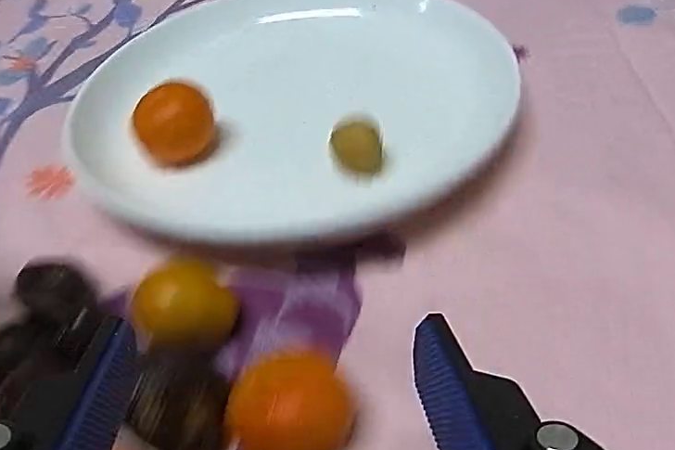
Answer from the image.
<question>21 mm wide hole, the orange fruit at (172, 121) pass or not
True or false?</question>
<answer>false</answer>
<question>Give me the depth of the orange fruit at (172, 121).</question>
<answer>285 mm</answer>
